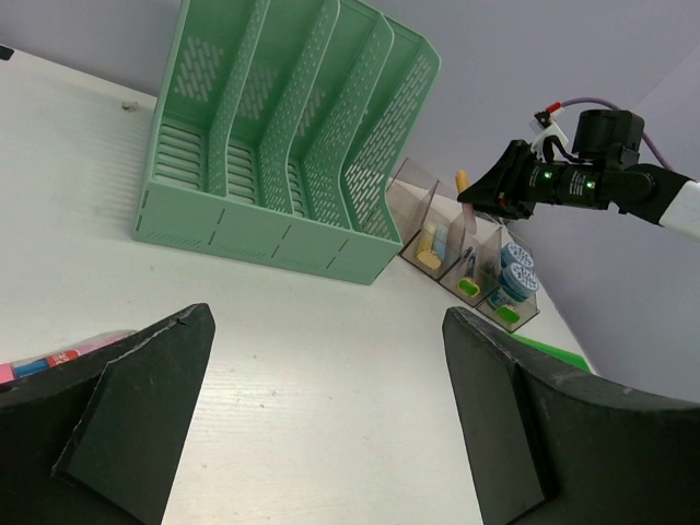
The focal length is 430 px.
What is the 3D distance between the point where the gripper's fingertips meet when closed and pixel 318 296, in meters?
0.420

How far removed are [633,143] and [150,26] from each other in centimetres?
66.8

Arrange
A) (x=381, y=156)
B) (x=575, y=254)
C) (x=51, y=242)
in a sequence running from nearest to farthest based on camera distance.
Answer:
(x=51, y=242) < (x=381, y=156) < (x=575, y=254)

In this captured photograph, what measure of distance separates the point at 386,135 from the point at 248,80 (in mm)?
220

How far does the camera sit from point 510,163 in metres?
0.589

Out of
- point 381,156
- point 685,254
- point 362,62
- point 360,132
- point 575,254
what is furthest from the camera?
point 575,254

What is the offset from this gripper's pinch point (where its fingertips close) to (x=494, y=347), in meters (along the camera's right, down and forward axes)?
(0.042, 0.002, -0.048)

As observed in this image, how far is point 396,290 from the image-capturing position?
0.659 meters

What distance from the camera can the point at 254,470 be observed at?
1.260 ft

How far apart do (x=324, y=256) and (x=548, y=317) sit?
520mm

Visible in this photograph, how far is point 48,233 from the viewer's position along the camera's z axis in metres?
0.436

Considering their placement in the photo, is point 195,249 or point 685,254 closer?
point 195,249

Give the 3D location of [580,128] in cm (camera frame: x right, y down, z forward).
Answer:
(30.0, -17.4, 53.6)

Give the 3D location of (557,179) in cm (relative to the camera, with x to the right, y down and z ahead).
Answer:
(27.8, -11.2, 54.9)

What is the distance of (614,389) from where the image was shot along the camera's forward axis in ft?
0.249

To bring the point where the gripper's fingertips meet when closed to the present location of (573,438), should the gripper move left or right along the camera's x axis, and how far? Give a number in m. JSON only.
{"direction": "right", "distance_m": 0.041}

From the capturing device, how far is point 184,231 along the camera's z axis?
0.487 m

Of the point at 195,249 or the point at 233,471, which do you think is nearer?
the point at 233,471

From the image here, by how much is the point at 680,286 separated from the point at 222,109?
0.832m

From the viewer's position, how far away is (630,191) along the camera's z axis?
48.1 cm

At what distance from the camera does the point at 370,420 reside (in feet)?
1.575

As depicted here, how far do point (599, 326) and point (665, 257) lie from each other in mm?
176

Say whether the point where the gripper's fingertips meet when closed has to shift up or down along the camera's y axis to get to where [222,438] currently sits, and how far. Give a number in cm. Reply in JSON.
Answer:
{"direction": "down", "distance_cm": 13.9}

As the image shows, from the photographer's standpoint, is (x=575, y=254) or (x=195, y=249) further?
(x=575, y=254)

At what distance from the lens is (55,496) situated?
0.072 m

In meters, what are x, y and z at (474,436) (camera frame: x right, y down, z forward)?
(0.036, 0.046, 0.116)

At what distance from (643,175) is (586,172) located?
0.062 metres
